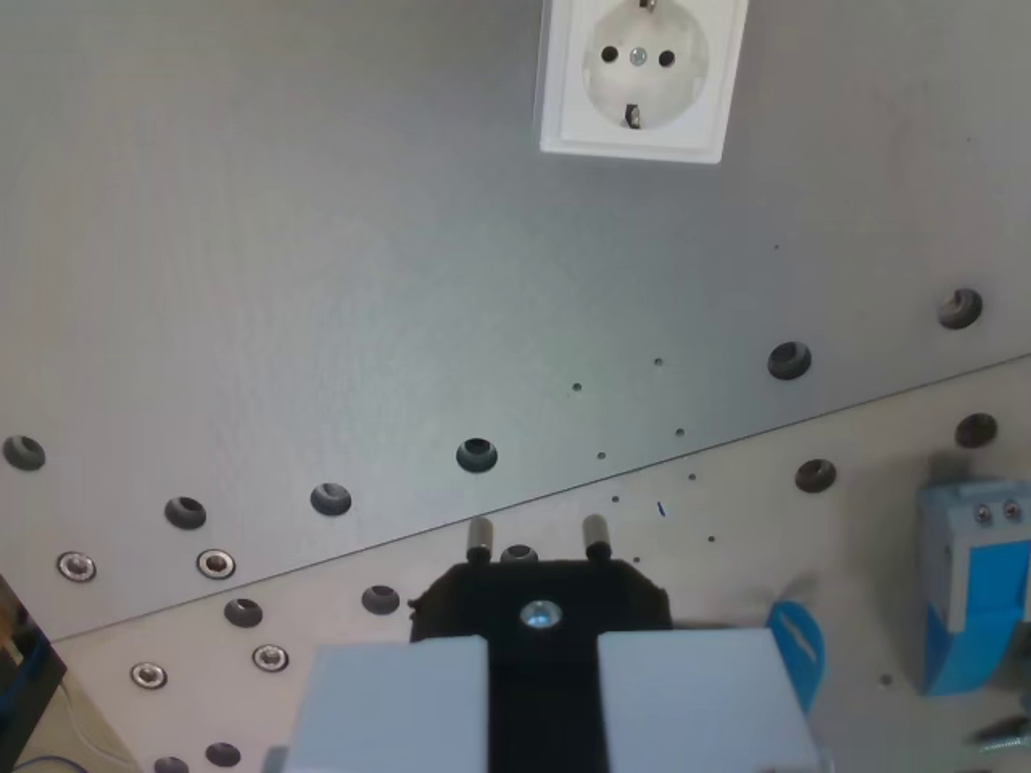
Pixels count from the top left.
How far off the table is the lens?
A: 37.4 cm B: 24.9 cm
A: 37.4 cm
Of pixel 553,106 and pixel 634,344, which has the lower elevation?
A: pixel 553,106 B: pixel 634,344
B: pixel 634,344
